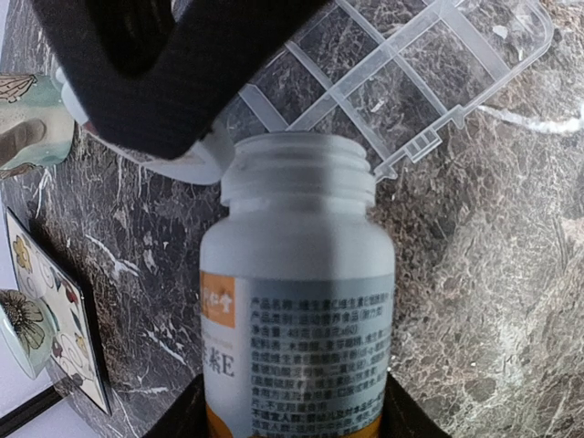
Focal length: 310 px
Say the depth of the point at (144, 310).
8.1 in
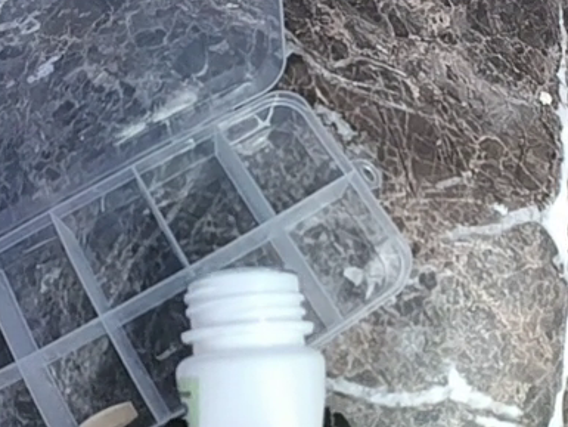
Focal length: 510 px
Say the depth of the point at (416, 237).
5.9 in
